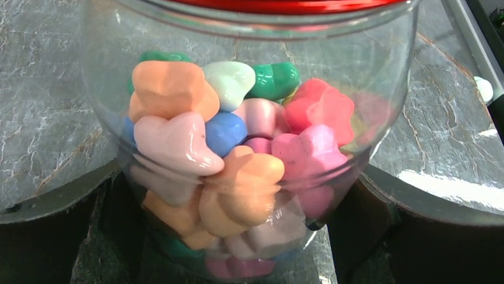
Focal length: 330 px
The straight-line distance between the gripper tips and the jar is 6.7 cm.
